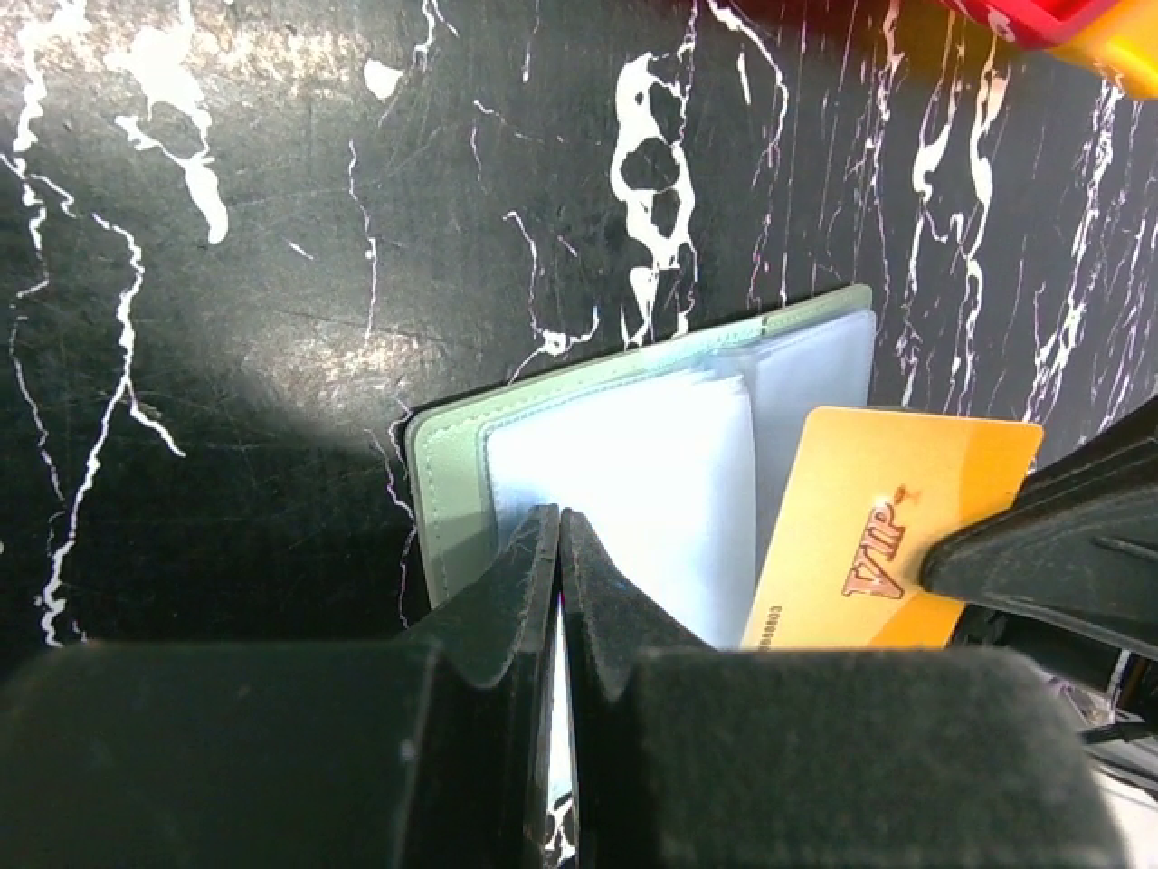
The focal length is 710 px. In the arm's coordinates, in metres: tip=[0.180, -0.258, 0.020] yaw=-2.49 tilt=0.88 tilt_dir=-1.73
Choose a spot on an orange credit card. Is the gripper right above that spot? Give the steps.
Orange credit card: pixel (887, 480)
Going straight down, the gripper lands at: (534, 515)
Error right in the image ≈ 0.066 m
Error up in the image ≈ 0.005 m
Image right, in the arm's axes = (cos(yaw), sin(yaw)) = (cos(-2.49), sin(-2.49)) = (-0.795, -0.606)
Image up, in the arm's axes = (-sin(yaw), cos(yaw)) = (0.606, -0.795)
Move = error right × image right + error up × image up = 0.066 × (-0.795, -0.606) + 0.005 × (0.606, -0.795) = (-0.049, -0.044) m
Target = tip + move = (0.180, -0.258) + (-0.049, -0.044) = (0.131, -0.302) m
Length of the move = √((-0.049)² + (-0.044)²) = 0.066 m
Lined up (within 0.02 m)? 0.066 ≥ 0.02, so no
